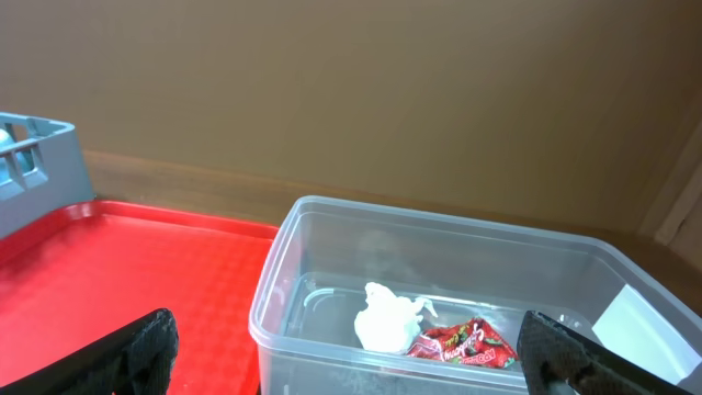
Q: Sideways move to line up with the red tray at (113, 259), please.
(A) left: 0.250 m
(B) right: 0.250 m
A: A
Q: What is the forward (approach-axis) distance from the jaw tips to the red tray?
(A) 0.123 m
(B) 0.239 m
(C) 0.465 m
(D) 0.905 m
A: B
